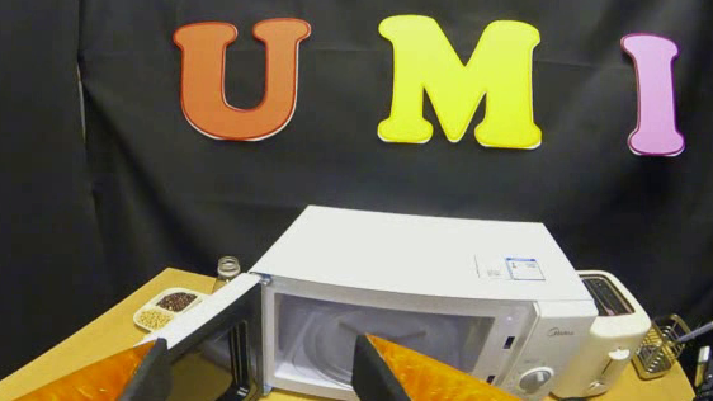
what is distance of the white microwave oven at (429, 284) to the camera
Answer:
411 millimetres
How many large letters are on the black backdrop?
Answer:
Three letters
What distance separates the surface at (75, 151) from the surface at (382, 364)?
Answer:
904 millimetres
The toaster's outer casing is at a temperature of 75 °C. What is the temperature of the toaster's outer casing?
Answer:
The toaster's outer casing is at 75 °C.
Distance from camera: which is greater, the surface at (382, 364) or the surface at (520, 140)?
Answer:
the surface at (520, 140)
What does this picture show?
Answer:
A white appliance with its door open sits on a wooden surface beside a toaster and other small items, in front of a black cloth with colourful letters, with orange gripper fingers at the bottom edge.
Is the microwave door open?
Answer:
Yes, it is open.
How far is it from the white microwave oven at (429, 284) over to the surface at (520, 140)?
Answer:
480 millimetres
